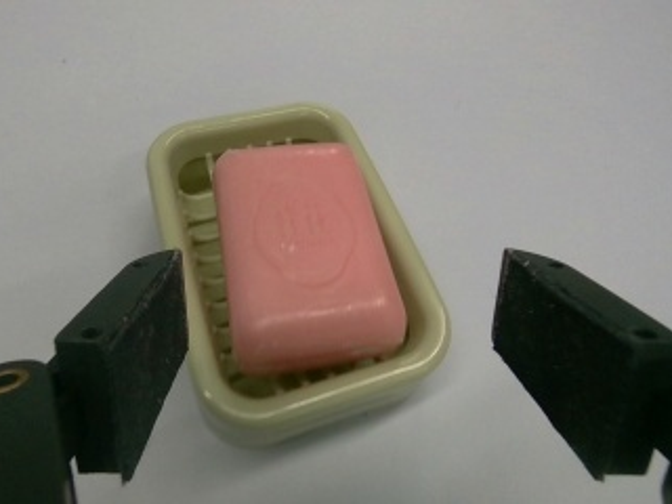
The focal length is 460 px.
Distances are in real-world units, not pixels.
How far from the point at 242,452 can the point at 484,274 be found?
0.12 m

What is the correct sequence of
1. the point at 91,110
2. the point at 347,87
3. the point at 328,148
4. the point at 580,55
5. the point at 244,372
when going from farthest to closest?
1. the point at 580,55
2. the point at 347,87
3. the point at 91,110
4. the point at 328,148
5. the point at 244,372

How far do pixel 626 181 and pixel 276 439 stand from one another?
0.703 feet

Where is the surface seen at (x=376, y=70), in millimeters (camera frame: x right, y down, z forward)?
(22, -102, 260)

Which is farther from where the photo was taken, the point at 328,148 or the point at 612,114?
the point at 612,114

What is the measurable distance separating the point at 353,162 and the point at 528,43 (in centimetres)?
18.9

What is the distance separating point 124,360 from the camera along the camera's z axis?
0.07 meters

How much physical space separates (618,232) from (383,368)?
0.489 ft

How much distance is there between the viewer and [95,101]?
219 millimetres

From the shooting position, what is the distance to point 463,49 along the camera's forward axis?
0.916 feet

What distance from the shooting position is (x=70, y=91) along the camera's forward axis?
0.22m

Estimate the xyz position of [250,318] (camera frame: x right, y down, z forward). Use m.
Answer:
(-0.025, 0.020, 0.133)

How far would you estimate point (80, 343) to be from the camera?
0.06m

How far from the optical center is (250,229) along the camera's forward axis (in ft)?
0.48

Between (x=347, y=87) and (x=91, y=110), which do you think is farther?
(x=347, y=87)

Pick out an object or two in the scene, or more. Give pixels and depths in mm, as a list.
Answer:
- cream soap dish (171,158): 173 mm

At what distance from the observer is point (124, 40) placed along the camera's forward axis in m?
0.24

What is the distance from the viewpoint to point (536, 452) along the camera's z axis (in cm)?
16.7
